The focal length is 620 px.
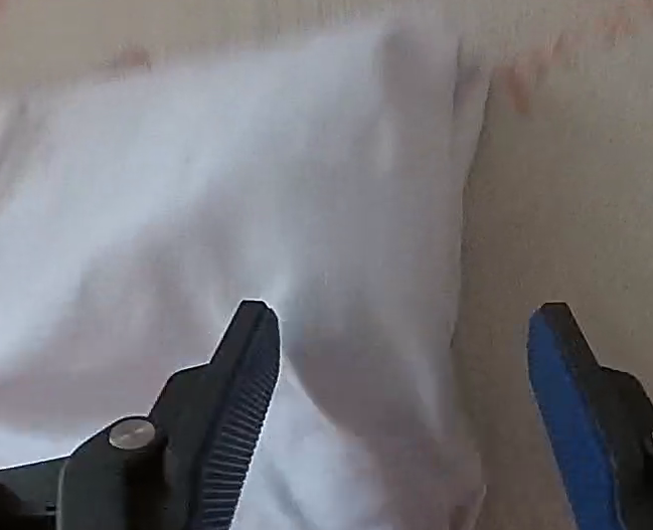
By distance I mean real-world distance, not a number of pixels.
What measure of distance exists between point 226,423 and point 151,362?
0.292 feet

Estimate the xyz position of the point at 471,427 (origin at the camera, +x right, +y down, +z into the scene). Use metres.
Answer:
(0.041, 0.048, 0.174)

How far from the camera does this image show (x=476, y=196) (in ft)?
0.622

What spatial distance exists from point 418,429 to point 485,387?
3.7cm

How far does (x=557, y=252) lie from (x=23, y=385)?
182 mm

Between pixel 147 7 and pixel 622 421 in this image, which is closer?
pixel 622 421

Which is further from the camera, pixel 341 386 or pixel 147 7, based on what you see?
pixel 147 7

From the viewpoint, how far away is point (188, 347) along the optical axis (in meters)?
0.171

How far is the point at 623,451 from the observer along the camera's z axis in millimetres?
78

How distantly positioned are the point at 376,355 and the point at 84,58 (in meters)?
0.271

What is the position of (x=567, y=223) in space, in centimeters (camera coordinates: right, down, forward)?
(7.1, -1.1, 17.3)

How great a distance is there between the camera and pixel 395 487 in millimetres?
139

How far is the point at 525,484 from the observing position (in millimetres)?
162

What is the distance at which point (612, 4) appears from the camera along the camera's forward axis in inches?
7.07

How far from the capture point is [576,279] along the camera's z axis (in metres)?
0.168

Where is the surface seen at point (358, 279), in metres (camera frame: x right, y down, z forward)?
(0.008, 0.003, 0.153)

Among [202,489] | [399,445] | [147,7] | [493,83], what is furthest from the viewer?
[147,7]

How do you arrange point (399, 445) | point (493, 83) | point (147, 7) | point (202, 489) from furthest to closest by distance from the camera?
point (147, 7)
point (493, 83)
point (399, 445)
point (202, 489)

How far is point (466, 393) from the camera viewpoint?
0.581 ft

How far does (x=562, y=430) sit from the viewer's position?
9.7cm

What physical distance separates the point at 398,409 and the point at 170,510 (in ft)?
0.264

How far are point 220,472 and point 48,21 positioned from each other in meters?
0.373
